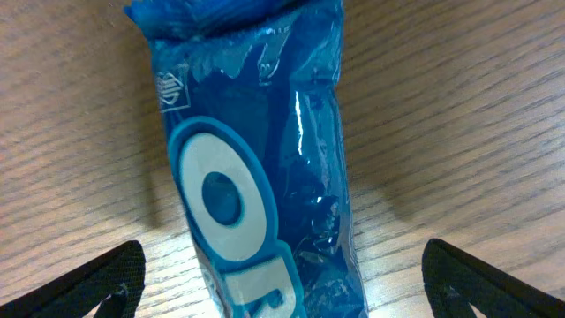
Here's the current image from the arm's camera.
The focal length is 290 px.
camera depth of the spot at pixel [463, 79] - 9.4 cm
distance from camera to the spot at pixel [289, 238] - 6.4 cm
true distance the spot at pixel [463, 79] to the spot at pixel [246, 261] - 8.9 cm
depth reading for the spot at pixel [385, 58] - 9.2 cm
